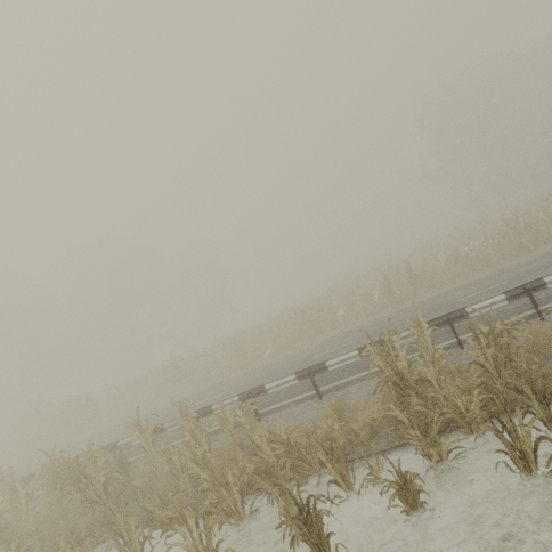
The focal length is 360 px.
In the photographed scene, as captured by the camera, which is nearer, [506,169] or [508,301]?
[508,301]

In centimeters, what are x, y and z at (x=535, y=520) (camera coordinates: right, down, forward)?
(350, 330, 491)

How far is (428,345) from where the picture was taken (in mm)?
8462

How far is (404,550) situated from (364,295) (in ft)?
56.7

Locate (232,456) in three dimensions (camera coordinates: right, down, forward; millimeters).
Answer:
(-1056, 4370, 8897)

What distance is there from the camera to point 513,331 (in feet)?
20.3

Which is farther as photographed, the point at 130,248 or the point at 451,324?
the point at 130,248

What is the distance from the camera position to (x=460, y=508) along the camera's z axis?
5.68m

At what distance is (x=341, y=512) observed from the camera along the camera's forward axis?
21.9 feet

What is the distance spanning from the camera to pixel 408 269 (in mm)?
20116

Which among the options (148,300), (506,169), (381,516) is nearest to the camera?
(381,516)

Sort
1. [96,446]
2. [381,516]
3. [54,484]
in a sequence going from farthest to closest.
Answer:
[96,446], [54,484], [381,516]

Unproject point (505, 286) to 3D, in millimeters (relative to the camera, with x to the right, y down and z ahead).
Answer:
(7723, 372, 12143)

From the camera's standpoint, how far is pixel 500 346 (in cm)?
617

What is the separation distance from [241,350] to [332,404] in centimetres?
1395

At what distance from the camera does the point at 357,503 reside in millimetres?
6492

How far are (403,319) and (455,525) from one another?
9.17 metres

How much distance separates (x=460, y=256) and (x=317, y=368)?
513 inches

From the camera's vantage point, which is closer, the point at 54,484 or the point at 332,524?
the point at 332,524
